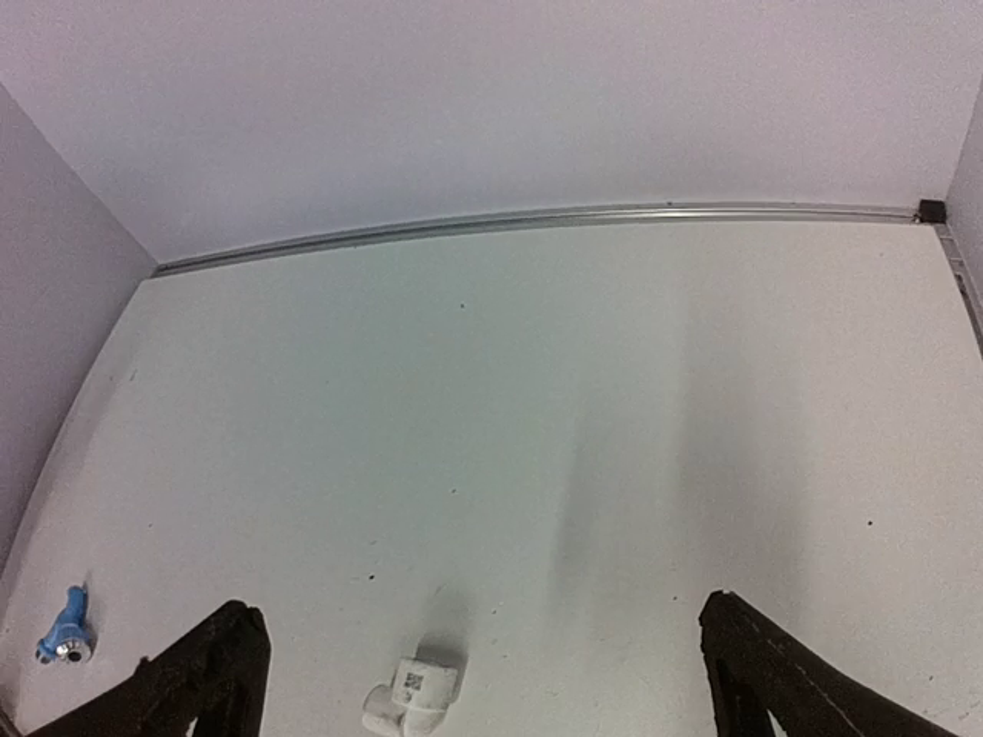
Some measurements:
- sideways and up-down end effector shift to the white fitting: Left 5 centimeters / down 22 centimeters.
- fingertip advance needed to reach the white fitting: 9 centimeters.
